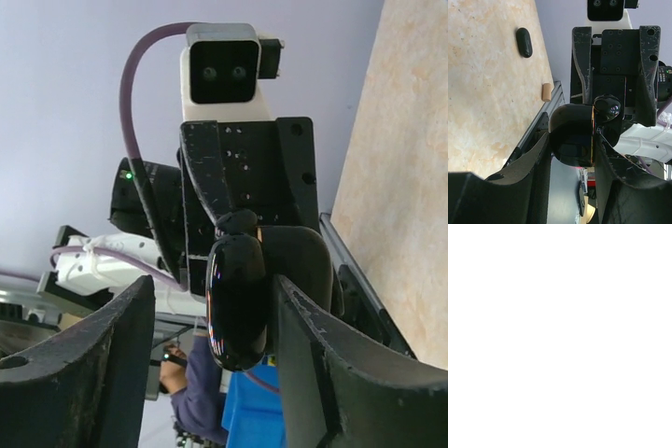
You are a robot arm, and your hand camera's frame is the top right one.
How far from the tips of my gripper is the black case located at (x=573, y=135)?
2.4 cm
